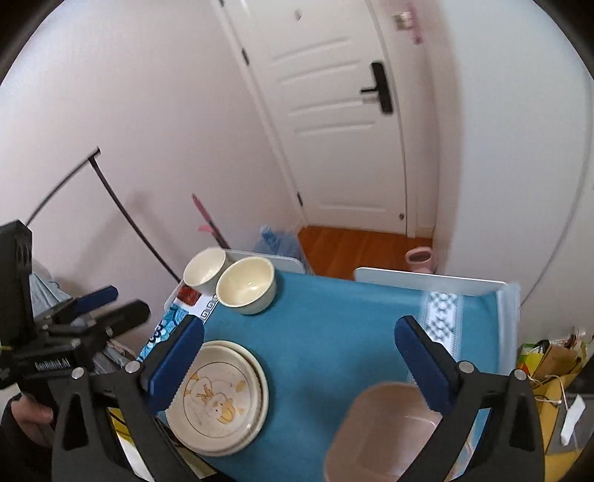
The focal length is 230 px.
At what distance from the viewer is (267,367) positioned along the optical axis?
32.9cm

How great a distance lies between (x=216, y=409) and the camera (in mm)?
284

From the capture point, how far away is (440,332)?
27.6 cm

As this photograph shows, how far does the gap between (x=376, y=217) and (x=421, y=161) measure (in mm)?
512

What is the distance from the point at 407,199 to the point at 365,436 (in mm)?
1300

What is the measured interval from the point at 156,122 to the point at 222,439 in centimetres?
110.7

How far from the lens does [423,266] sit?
2.300 feet

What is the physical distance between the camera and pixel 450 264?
1.509 feet

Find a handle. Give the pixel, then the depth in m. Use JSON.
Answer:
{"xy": [382, 90], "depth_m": 0.852}

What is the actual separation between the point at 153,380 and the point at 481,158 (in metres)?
0.469

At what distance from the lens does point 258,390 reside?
273 mm

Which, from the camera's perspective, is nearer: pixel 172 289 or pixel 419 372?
pixel 419 372

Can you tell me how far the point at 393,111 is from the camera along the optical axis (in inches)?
35.77

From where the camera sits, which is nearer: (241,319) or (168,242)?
(241,319)

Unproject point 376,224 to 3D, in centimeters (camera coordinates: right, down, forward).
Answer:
(55.1, -19.5, 148.1)

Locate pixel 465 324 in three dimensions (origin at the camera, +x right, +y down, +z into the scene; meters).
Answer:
(0.259, 0.110, 0.264)

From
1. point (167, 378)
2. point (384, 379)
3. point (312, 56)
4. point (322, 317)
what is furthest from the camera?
point (312, 56)

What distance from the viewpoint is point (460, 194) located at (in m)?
0.337
